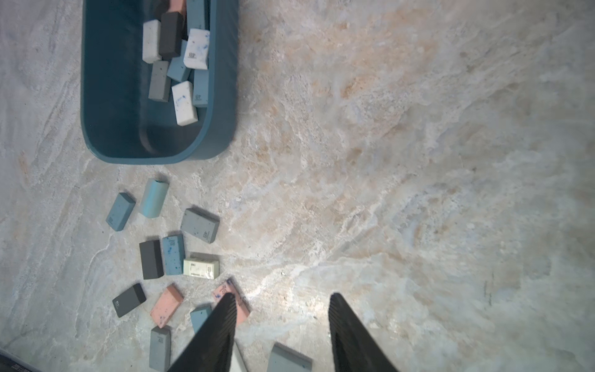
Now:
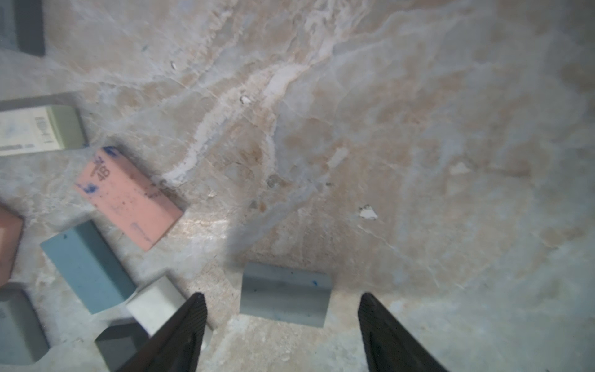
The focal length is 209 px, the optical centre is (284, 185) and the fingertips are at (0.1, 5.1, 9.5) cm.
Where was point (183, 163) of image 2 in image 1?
[254, 291]
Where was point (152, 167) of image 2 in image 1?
[241, 290]
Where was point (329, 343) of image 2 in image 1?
out of view
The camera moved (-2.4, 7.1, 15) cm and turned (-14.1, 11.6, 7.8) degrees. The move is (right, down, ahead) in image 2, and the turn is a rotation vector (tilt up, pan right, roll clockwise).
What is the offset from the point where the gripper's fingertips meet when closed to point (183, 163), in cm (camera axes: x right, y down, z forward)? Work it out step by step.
Same point in image 1: (254, 291)
Lens distortion: small, but non-square pixels can throw off triangulation
Estimated depth ~ 10.2 cm
Right of the camera = (x - centre x) * depth / focal length = (183 - 284) * 10.2 / 209 = -4.9 cm
Down from the camera = (y - centre y) * depth / focal length = (163 - 185) * 10.2 / 209 = -1.1 cm
From the fingertips = (right, down, depth) - fingertips = (-4.9, -1.1, 10.2) - (0.1, 5.1, 9.5) = (-5.0, -6.2, 0.7) cm
Is that point where the fingertips would close? no
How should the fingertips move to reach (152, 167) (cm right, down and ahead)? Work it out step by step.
Same point in image 1: (241, 290)
Lens distortion: small, but non-square pixels can throw off triangulation
Estimated depth ~ 10.3 cm
Right of the camera = (x - centre x) * depth / focal length = (152 - 284) * 10.3 / 209 = -6.5 cm
Down from the camera = (y - centre y) * depth / focal length = (167 - 185) * 10.3 / 209 = -0.9 cm
From the fingertips = (right, down, depth) - fingertips = (-6.5, -0.9, 10.3) - (0.1, 5.1, 9.5) = (-6.6, -6.0, 0.8) cm
Is that point where the fingertips would close? no
